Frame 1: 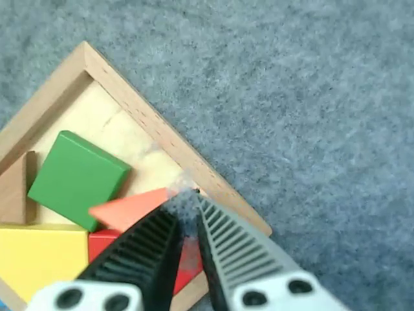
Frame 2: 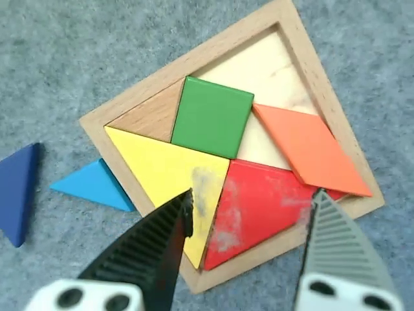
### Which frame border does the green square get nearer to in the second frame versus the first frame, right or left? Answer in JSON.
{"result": "right"}

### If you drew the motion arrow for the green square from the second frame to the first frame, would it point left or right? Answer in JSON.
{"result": "left"}

